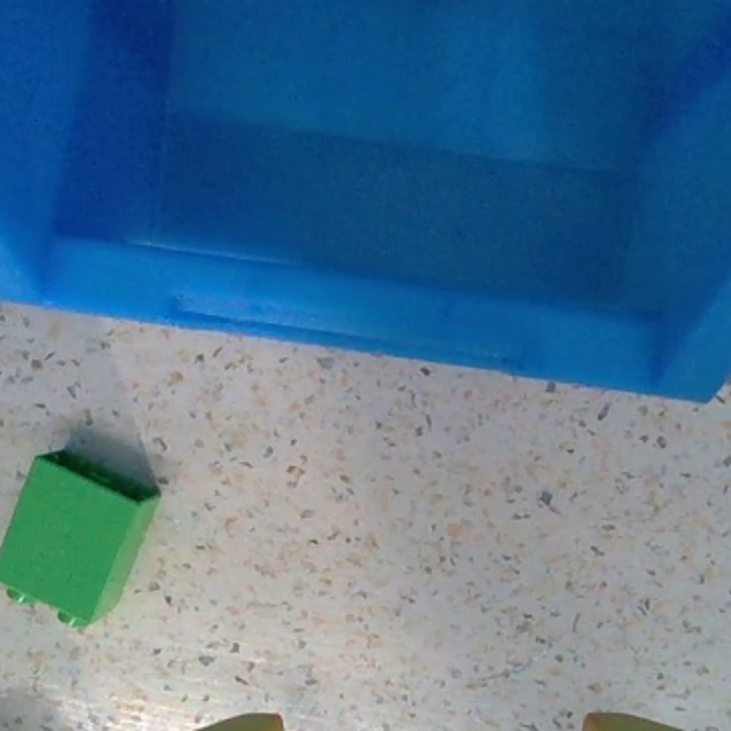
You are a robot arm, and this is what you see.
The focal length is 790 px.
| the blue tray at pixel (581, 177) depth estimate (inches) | 8.1 |
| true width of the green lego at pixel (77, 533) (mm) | 33 |
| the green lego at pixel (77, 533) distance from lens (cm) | 21.3 |
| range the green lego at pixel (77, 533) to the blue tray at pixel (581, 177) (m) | 0.165 |
